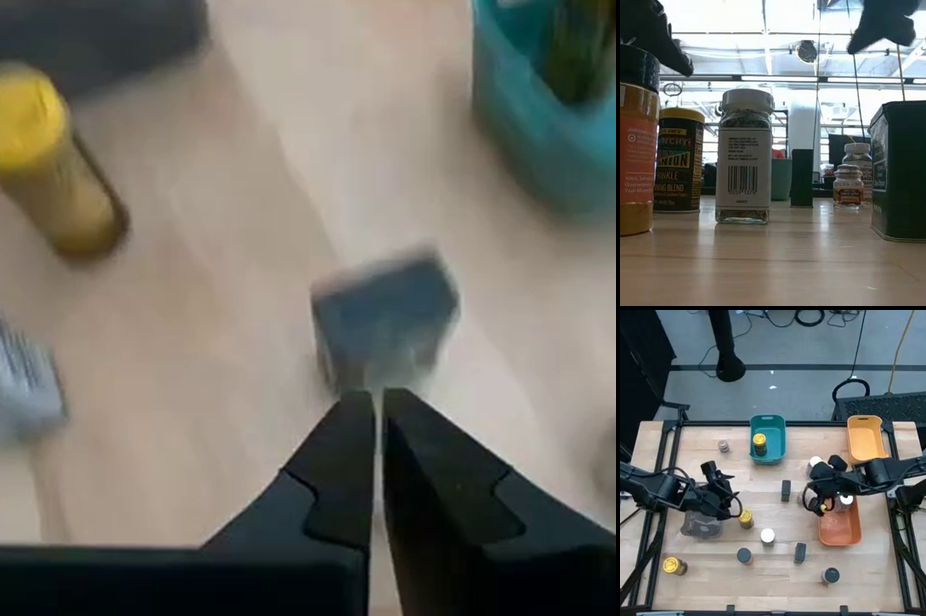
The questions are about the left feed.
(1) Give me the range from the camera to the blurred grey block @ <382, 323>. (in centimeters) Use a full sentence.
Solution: From the viewpoint of this photo, the blurred grey block @ <382, 323> is 25.6cm away.
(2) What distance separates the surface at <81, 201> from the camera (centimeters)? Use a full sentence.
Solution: The surface at <81, 201> appears at a camera distance of 31.4cm.
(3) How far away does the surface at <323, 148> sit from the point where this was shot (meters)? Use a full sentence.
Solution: The z-distance from the camera to the surface at <323, 148> is 0.383m.
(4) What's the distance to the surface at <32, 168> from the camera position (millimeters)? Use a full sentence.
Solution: The camera sees the surface at <32, 168> at a depth of 276mm.
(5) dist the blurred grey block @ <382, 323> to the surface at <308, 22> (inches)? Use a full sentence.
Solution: The straight-line distance between the blurred grey block @ <382, 323> and the surface at <308, 22> is 10.1in.
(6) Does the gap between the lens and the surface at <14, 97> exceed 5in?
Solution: Yes.
